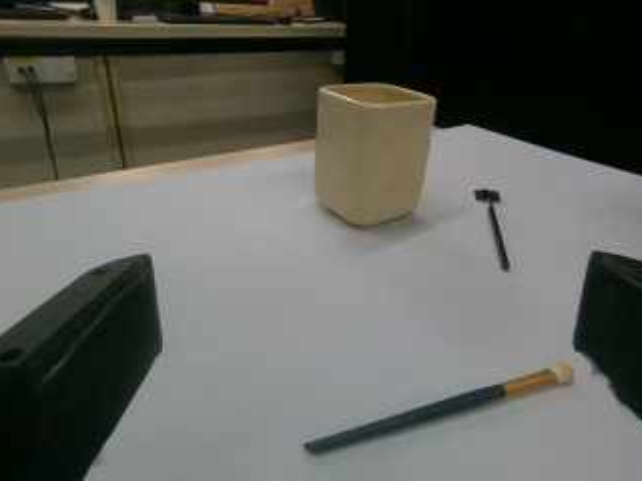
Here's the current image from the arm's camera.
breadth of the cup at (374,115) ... 3.8 inches
